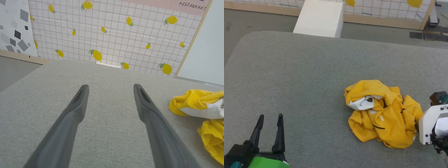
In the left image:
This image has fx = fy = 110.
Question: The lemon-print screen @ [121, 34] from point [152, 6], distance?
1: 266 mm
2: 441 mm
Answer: 1

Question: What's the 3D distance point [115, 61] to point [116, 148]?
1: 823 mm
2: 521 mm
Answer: 1

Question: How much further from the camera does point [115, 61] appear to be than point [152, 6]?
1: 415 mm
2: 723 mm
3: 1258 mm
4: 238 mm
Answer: 4

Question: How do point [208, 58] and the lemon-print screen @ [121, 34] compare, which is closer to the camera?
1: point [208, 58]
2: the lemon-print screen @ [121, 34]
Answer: 2

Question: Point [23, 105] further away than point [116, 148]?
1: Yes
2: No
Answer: 1

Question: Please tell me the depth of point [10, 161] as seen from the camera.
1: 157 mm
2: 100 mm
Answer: 1

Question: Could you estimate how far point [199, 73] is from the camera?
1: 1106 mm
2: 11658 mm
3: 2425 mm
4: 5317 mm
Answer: 1

